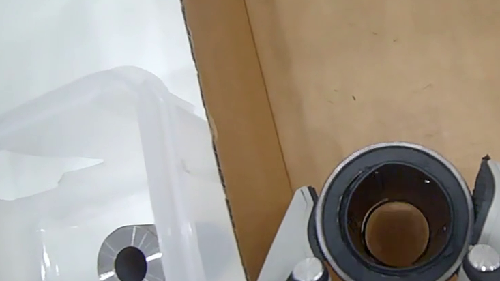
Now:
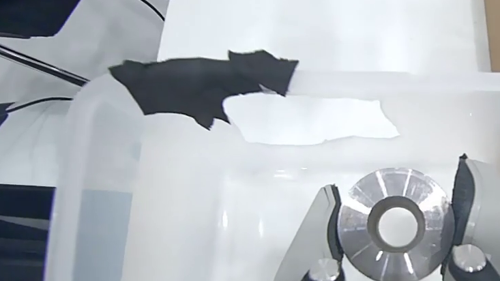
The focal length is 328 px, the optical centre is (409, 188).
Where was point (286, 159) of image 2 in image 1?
[80, 199]
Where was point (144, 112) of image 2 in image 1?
out of view
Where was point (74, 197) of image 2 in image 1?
out of view
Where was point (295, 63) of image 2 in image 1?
out of view
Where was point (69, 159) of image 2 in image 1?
out of view
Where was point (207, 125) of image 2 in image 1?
out of view
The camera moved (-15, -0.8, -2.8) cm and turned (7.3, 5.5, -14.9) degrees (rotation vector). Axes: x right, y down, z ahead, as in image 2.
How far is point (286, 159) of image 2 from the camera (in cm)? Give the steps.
Same point in image 1: (80, 199)
Lens distortion: too large to triangulate
Estimated depth ≈ 20.8 cm
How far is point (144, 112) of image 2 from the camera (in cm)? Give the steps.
Same point in image 1: out of view, so can't triangulate
Estimated depth ≈ 13.2 cm
